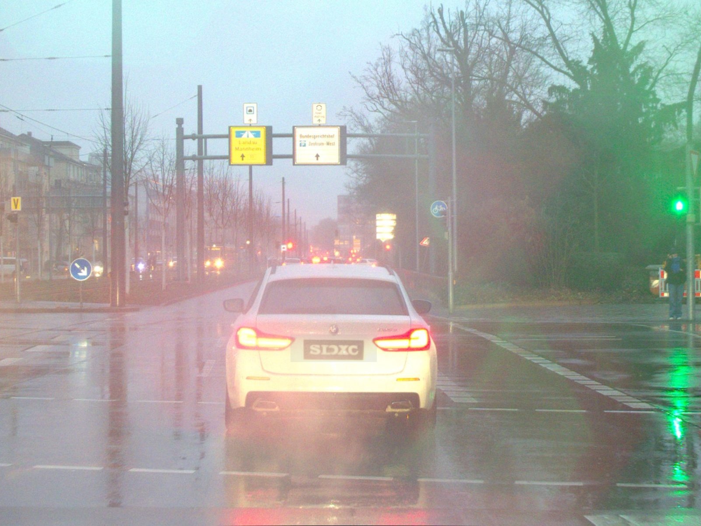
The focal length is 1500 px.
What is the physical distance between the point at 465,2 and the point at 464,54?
7.25 feet

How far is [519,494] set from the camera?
11846mm

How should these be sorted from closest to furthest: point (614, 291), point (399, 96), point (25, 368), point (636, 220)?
point (25, 368) < point (614, 291) < point (636, 220) < point (399, 96)

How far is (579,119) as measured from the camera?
60576 millimetres

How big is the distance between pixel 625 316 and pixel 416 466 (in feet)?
130

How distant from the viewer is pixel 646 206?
5908cm

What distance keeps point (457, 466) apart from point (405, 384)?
762mm

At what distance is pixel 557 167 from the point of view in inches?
2177

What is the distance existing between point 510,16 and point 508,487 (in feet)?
184

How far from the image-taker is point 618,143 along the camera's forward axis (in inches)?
2306

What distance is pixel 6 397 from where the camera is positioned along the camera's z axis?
40.2 meters

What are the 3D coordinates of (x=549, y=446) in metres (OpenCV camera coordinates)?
(1.60, 1.47, 12.10)

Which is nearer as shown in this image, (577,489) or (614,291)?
(577,489)

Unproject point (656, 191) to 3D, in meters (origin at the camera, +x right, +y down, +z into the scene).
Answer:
(11.99, -2.77, 58.93)

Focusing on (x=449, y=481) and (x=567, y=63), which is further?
(x=567, y=63)

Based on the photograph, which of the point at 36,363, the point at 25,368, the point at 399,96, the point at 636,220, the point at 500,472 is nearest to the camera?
the point at 500,472

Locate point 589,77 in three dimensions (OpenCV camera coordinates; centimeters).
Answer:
(960, -743, 6049)

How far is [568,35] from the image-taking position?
221 feet

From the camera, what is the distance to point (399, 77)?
6508 cm

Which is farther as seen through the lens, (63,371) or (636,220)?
(636,220)

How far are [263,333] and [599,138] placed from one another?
4216 centimetres

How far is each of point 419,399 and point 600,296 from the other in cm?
3608

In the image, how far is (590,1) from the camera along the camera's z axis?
65.6m
